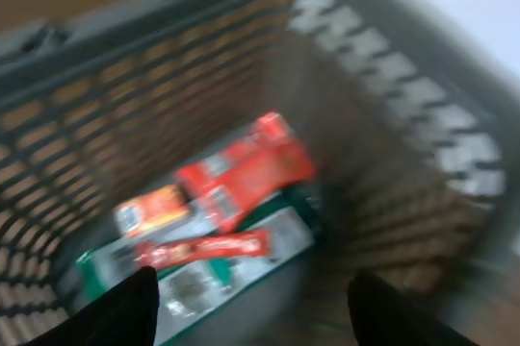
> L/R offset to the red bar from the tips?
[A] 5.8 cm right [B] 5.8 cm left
B
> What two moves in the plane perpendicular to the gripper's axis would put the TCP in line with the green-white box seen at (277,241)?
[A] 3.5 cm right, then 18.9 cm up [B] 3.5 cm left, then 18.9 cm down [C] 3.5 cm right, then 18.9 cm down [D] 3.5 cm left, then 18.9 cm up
C
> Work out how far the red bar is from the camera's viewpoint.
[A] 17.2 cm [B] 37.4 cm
B
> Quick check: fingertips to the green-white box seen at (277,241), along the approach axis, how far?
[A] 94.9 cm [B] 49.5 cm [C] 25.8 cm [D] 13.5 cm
C
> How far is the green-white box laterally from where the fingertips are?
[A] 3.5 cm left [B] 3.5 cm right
B
